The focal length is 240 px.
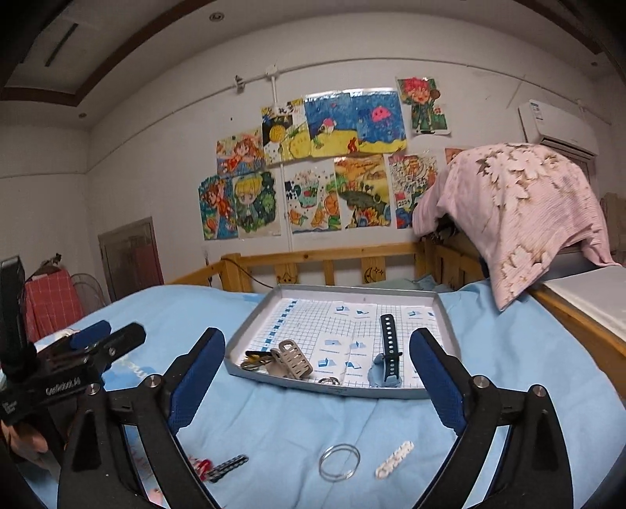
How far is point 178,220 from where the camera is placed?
1.371m

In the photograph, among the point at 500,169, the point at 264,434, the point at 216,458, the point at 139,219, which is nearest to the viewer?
the point at 216,458

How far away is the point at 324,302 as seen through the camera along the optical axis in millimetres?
515

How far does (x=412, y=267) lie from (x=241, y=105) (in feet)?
4.330

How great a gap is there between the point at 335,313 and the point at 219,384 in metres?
0.255

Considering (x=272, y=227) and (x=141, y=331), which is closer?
(x=141, y=331)

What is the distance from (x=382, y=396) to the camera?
26.7 centimetres

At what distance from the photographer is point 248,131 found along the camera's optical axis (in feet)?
3.845

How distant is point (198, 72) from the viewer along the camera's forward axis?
1.118 metres

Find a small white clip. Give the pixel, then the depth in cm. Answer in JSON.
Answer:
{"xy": [394, 458], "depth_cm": 17.6}

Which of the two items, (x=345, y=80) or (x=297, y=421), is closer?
(x=297, y=421)

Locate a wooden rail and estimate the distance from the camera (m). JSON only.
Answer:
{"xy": [324, 257], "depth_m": 1.206}

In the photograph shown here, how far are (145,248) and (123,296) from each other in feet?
2.158

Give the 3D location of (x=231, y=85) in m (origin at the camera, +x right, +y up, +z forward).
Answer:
(-0.510, 1.100, 1.116)

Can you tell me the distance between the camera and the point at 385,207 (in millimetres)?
1146

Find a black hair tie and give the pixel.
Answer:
(256, 354)

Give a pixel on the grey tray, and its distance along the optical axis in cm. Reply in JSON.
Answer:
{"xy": [444, 313], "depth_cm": 38.8}

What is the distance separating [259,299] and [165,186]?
1.333 m

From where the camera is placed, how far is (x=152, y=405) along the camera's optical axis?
0.052m

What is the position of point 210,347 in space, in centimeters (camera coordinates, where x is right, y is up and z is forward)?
(-4.6, -3.7, 9.5)

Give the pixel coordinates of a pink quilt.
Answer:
(524, 211)

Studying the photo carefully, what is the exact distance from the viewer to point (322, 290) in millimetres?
522

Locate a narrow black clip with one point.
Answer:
[229,467]
